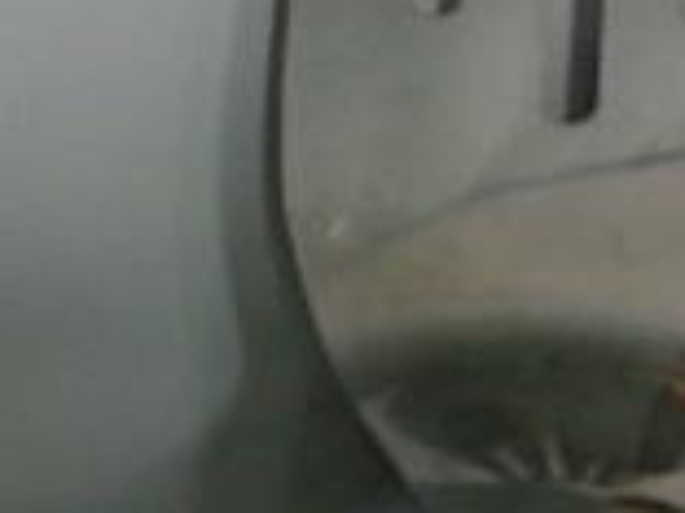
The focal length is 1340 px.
How far off is pixel (318, 480) from whoever took this picture (cm)?
9.5 cm.
How far off is pixel (533, 409) from whoever took this picture (cm)?
8.5 cm.
What depth would a depth sensor at the camera report for pixel (28, 370) (cm)?
9.7 cm.
